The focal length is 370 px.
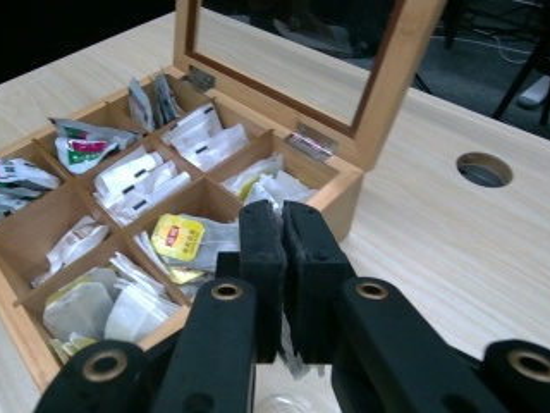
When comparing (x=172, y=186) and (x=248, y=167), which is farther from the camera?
(x=248, y=167)

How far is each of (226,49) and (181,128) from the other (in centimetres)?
8.4

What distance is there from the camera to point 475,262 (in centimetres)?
30.8

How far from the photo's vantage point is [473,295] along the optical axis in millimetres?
289

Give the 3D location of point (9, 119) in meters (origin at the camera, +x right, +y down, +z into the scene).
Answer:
(-0.329, -0.108, 0.434)

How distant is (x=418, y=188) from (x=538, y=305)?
12.9cm

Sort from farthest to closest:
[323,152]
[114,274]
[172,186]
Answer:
[323,152] → [172,186] → [114,274]

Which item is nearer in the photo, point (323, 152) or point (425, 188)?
point (323, 152)

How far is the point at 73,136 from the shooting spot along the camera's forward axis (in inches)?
11.83

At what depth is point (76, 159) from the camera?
294 mm

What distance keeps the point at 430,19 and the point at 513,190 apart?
0.216 metres

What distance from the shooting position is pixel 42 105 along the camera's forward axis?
0.451 meters

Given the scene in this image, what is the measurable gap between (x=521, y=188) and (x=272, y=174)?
9.36 inches

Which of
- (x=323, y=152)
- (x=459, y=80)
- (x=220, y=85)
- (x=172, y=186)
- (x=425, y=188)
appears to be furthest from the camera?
(x=459, y=80)

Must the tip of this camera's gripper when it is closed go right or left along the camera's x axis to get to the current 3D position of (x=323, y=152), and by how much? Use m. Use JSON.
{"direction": "right", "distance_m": 0.037}

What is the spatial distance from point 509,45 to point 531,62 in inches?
38.08

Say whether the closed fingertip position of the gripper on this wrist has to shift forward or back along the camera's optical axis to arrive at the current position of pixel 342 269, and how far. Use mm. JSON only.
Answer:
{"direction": "back", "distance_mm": 34}

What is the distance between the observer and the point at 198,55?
34.7 cm

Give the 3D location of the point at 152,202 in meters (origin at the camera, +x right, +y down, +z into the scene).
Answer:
(-0.083, -0.003, 0.247)

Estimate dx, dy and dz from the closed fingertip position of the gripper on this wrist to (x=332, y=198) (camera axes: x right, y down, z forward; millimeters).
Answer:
(38, -11, 138)

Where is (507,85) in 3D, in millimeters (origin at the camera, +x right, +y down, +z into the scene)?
(948, -497, 1604)

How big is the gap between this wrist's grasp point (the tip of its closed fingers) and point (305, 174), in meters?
0.187

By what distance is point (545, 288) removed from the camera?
0.294m

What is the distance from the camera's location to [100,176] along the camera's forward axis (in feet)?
0.892

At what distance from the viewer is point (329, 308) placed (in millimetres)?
77

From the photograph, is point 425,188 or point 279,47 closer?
point 279,47

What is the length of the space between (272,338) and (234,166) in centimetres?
21.5
